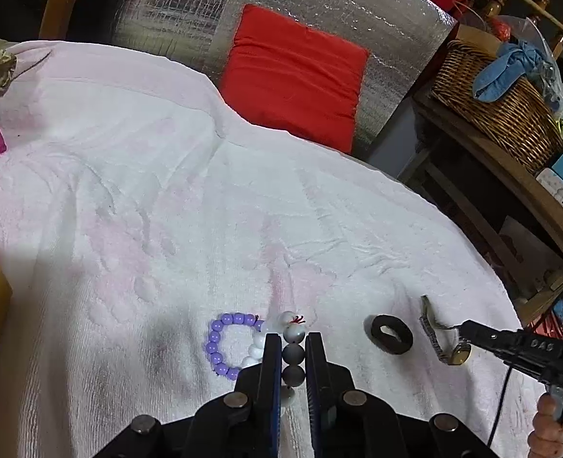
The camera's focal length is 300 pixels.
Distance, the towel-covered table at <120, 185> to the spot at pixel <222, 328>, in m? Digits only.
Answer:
0.183
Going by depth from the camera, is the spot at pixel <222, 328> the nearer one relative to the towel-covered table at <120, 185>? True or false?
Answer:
True.
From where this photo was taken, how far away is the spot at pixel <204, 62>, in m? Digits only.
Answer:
0.783
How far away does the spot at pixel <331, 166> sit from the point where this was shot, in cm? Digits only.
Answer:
55.5
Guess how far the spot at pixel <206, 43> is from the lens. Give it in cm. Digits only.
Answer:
74.4
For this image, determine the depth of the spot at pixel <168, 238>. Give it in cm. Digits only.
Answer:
24.7
